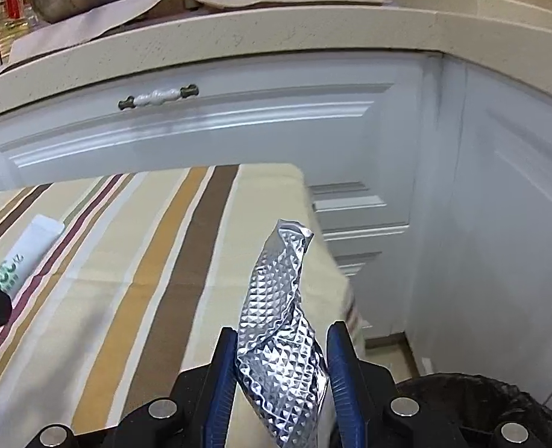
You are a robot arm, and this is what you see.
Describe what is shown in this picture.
A black gripper holds a crinkled piece of silver foil in front of a striped cloth-covered surface, with grey panelled furniture behind it.
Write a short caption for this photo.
Gripper holding crinkled silver foil
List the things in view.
A silver foil item, black gripper fingers, a striped cloth, a whitish object on the cloth, grey panelled furniture with a handle, a beige counter, and something lined in black.
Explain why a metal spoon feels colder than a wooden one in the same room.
Metal conducts heat away from your hand faster than wood does, so it feels colder even at the same temperature.
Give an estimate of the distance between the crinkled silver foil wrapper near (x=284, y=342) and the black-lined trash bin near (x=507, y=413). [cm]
about 36.8 centimeters
